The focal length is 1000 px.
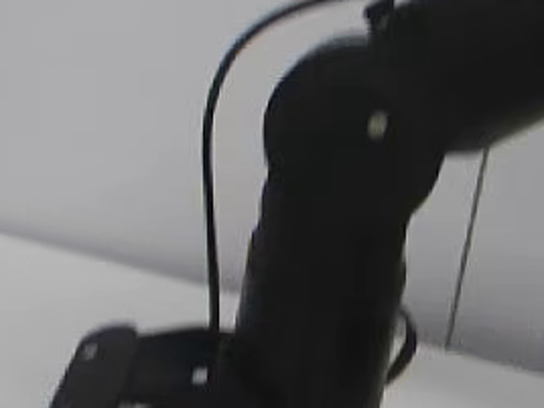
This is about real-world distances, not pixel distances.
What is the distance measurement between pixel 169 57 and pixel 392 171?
1.342 feet

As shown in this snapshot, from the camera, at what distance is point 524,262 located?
0.68 meters

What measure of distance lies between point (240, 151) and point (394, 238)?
393 mm

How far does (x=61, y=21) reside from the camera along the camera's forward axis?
2.293 feet

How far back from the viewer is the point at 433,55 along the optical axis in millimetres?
305

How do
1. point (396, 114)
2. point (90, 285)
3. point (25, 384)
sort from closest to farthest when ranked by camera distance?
point (396, 114) → point (25, 384) → point (90, 285)

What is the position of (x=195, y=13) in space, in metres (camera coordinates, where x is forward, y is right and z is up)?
(0.680, -0.052, 0.131)

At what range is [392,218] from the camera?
31.8 centimetres

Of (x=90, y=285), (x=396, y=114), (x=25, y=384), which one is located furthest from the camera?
(x=90, y=285)

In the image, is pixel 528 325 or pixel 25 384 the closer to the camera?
pixel 25 384

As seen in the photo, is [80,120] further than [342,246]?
Yes

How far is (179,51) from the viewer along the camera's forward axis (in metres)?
0.69

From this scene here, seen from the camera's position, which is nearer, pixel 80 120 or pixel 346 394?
pixel 346 394

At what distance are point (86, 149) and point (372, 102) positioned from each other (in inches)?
17.85

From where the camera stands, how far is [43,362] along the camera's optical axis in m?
0.57

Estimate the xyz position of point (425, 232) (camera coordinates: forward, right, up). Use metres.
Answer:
(0.682, 0.101, -0.018)

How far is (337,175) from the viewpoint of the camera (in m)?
0.31

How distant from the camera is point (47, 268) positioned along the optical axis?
2.183 feet

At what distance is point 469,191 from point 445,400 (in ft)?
0.46

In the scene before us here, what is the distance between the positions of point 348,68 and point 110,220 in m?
0.46

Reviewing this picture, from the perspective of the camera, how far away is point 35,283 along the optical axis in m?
0.64

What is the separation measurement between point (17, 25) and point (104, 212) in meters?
0.15

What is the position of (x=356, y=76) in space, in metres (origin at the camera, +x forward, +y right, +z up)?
(0.305, 0.026, 0.039)
